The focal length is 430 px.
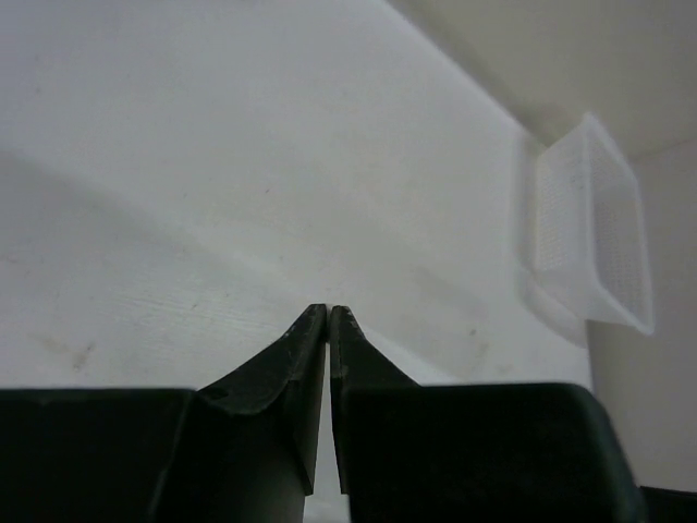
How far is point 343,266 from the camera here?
43.8 cm

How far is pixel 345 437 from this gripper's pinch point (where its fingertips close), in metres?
0.101

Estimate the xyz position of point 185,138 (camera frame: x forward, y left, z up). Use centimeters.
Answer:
(35.4, 12.9, 10.8)

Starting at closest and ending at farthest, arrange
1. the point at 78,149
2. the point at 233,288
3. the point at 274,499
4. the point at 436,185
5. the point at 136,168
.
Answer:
the point at 274,499
the point at 78,149
the point at 136,168
the point at 233,288
the point at 436,185

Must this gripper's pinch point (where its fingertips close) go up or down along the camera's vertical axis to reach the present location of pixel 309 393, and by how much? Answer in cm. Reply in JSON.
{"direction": "down", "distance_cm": 1.8}

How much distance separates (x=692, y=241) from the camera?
0.760 metres

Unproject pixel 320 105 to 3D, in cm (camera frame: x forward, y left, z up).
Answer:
(46.2, 2.1, 17.7)

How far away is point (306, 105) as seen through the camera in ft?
1.472

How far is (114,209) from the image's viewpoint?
307 millimetres

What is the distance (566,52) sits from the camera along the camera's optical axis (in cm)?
66.3

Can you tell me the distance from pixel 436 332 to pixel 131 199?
360 mm

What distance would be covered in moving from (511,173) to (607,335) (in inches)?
15.04

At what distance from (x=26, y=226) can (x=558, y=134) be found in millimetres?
865

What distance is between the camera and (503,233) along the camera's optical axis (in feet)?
2.192

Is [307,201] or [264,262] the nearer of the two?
[264,262]

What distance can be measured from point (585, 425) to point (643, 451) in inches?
35.78

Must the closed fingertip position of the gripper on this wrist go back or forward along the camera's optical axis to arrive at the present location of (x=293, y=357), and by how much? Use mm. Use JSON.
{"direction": "back", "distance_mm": 54}

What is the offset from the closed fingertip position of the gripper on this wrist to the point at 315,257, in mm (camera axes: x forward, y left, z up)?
(267, 20, 26)

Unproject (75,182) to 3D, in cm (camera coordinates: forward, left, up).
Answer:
(29.4, 18.5, 5.9)

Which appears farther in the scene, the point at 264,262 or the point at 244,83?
the point at 244,83

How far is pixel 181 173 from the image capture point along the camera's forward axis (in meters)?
0.345

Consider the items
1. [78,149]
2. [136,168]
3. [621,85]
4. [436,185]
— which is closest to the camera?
[78,149]

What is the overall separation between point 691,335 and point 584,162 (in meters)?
0.352

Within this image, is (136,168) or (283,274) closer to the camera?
(136,168)

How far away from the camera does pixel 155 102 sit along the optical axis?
34.2cm

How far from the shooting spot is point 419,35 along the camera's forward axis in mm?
624
